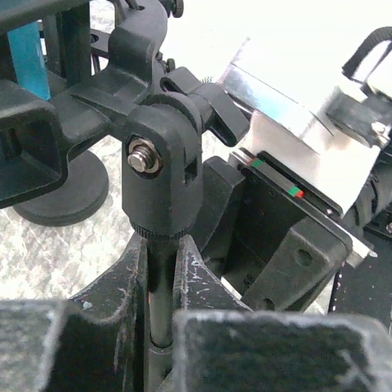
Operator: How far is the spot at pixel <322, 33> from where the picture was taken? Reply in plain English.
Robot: Approximately 66.0 cm.
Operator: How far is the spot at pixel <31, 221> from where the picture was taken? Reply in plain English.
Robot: Approximately 36.6 cm.
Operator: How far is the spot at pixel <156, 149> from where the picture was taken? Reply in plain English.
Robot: Approximately 9.1 cm.
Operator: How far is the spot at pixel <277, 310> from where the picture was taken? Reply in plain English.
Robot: Approximately 16.3 cm.
